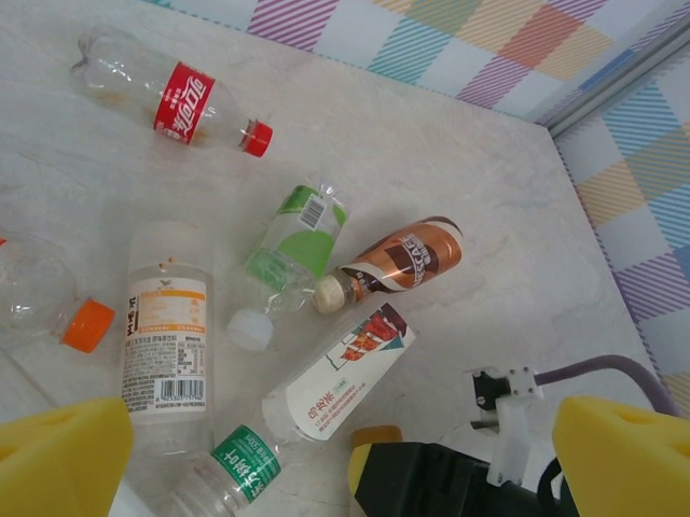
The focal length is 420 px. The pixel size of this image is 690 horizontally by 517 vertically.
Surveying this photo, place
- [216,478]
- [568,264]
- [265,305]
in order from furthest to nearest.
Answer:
[568,264] → [265,305] → [216,478]

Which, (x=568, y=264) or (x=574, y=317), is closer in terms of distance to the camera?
(x=574, y=317)

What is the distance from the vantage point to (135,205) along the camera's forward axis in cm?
34.0

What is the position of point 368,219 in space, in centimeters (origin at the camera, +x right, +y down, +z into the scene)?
(3.2, -4.4, 46.2)

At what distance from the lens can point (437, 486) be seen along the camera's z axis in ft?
0.82

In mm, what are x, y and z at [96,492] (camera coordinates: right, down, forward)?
(-47, 45, 81)

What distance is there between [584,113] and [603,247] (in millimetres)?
241

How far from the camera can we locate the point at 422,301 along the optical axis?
17.75 inches

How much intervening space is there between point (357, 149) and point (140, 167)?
0.801ft

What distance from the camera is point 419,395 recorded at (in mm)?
400

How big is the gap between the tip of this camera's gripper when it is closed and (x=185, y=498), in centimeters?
20.5

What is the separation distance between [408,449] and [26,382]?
0.24 meters

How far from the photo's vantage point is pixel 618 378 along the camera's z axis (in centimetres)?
57.3

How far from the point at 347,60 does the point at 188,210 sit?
1.121 feet

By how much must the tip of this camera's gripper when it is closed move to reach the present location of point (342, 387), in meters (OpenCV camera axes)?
(0.002, 0.053, 0.199)

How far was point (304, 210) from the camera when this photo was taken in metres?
0.35

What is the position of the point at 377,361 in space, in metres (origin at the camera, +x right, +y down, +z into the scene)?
(0.029, 0.075, 0.313)

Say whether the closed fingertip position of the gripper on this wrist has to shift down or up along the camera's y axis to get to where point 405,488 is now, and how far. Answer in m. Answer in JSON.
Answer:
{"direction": "down", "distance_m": 0.104}

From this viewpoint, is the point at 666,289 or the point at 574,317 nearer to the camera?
the point at 574,317

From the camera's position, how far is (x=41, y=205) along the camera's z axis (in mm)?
305

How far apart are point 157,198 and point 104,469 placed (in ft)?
0.99

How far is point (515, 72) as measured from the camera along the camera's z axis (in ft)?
2.17

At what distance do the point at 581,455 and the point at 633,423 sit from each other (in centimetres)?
1.4

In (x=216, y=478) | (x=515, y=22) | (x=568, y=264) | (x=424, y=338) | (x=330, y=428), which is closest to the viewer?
(x=216, y=478)

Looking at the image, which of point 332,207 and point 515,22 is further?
point 515,22

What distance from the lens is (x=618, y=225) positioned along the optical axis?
2.364ft

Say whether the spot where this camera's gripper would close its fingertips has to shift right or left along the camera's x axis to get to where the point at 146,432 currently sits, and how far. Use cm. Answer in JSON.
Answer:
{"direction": "left", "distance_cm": 11.1}
